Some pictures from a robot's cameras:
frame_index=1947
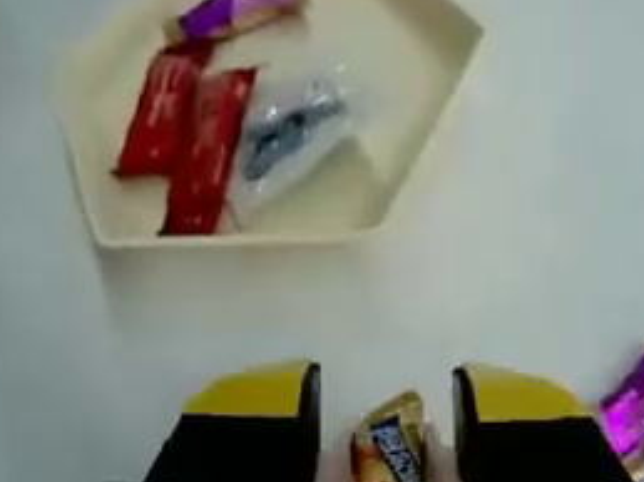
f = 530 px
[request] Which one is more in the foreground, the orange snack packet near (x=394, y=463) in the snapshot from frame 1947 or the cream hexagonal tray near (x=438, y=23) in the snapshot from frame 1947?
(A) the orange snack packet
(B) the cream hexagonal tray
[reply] (A)
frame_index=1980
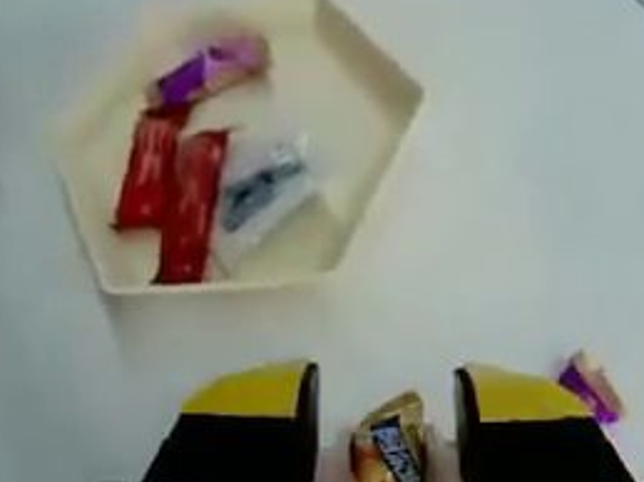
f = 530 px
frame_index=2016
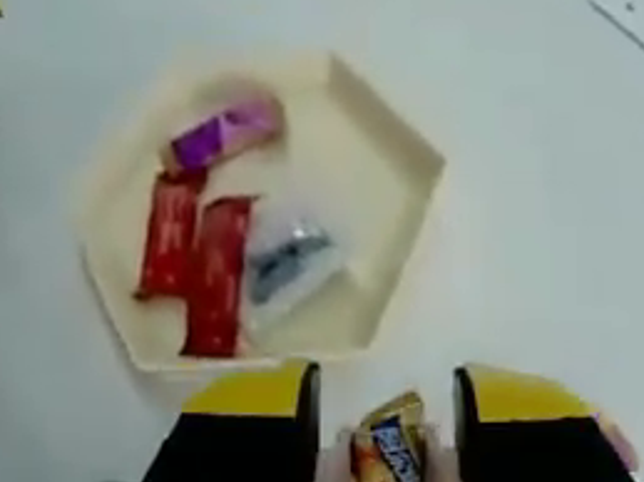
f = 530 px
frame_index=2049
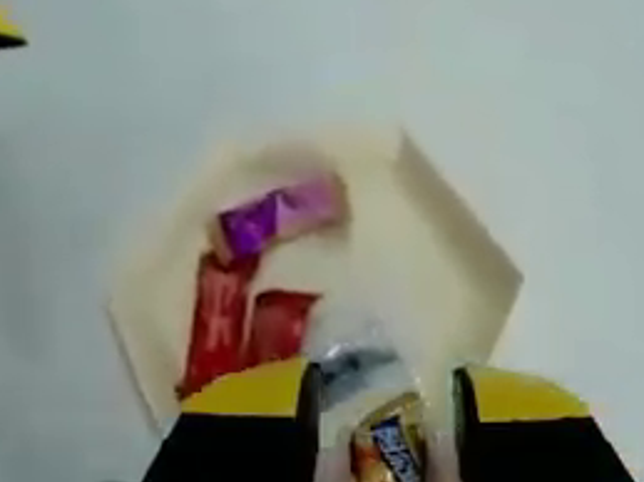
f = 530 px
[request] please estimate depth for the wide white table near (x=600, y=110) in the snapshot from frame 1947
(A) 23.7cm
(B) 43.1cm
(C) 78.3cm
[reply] (A)
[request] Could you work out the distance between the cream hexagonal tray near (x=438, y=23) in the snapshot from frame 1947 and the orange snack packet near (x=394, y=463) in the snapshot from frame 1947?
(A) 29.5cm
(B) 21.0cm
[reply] (B)
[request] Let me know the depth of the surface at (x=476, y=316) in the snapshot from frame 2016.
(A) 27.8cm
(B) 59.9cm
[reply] (A)
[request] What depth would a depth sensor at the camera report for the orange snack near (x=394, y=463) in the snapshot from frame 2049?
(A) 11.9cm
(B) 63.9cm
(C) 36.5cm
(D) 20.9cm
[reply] (A)
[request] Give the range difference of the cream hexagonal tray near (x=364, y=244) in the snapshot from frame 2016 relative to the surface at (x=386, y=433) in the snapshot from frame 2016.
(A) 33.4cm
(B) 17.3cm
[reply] (B)
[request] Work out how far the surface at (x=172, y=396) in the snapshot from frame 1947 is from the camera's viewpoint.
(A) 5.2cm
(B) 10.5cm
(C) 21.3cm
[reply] (C)
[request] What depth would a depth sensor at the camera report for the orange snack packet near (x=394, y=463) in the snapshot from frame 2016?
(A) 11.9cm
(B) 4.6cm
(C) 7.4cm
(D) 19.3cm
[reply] (A)
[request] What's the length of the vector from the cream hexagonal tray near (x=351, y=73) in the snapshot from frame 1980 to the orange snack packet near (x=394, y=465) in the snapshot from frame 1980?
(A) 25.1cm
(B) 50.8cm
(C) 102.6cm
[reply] (A)
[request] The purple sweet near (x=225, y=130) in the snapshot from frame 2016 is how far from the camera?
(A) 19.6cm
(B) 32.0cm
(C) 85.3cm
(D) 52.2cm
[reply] (B)
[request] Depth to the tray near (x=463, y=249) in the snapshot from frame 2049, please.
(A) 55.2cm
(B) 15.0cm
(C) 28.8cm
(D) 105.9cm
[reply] (C)
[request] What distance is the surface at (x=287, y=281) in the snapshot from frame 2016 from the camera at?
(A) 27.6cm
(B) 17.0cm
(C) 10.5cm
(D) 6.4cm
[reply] (A)
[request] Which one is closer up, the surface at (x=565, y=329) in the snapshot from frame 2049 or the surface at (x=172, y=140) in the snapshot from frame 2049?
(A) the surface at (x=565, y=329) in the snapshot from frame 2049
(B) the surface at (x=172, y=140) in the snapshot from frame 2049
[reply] (A)
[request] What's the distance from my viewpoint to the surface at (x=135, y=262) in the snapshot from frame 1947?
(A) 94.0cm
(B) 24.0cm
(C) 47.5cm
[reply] (B)
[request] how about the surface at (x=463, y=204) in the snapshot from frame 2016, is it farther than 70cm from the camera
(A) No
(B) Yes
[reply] (A)
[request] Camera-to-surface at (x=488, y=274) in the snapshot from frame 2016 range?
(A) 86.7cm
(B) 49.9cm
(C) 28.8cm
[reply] (C)
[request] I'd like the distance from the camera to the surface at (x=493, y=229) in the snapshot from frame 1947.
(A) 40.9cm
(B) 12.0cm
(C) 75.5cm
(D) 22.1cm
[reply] (D)
